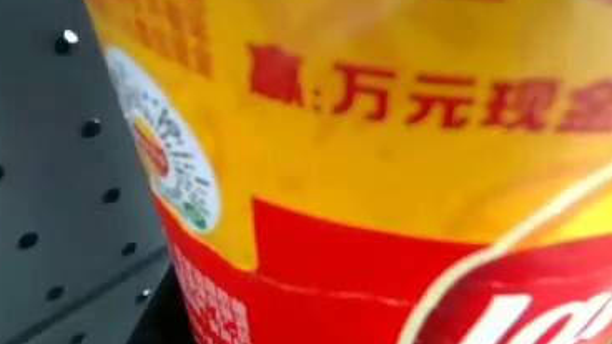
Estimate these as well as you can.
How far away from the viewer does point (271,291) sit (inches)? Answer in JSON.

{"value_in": 2.1}

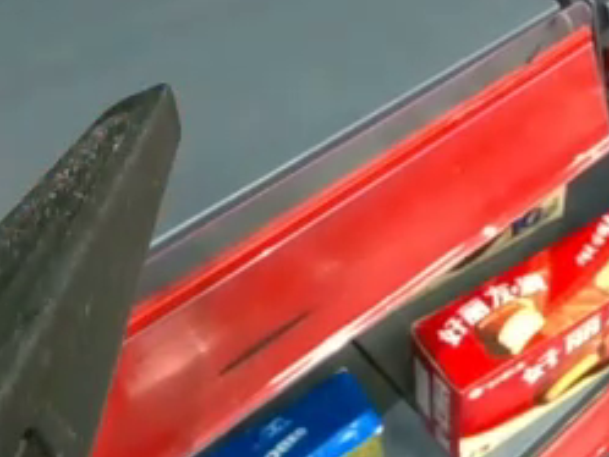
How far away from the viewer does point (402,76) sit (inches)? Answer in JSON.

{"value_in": 8.1}

